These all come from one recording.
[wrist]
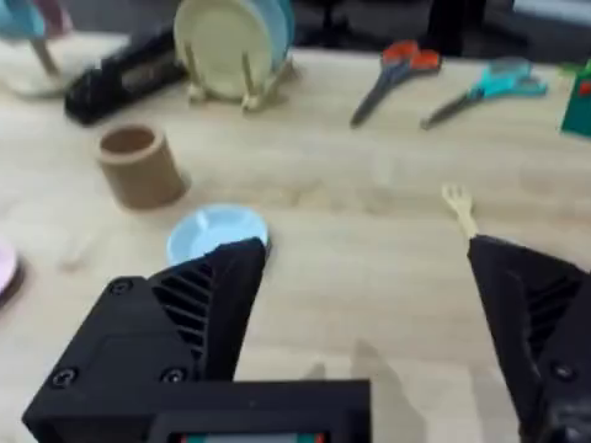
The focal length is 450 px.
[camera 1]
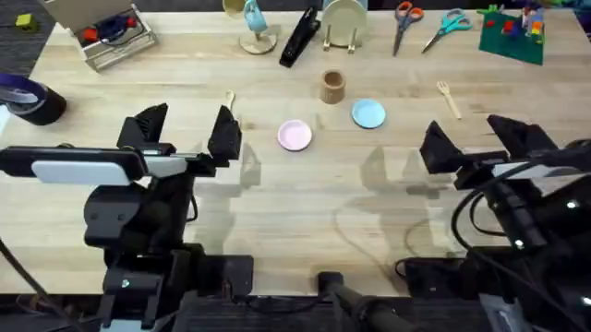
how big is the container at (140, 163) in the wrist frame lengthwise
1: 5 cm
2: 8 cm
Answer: 2
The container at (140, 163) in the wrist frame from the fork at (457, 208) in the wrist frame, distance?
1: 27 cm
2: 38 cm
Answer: 1
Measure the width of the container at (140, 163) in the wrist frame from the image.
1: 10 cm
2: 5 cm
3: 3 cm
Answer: 2
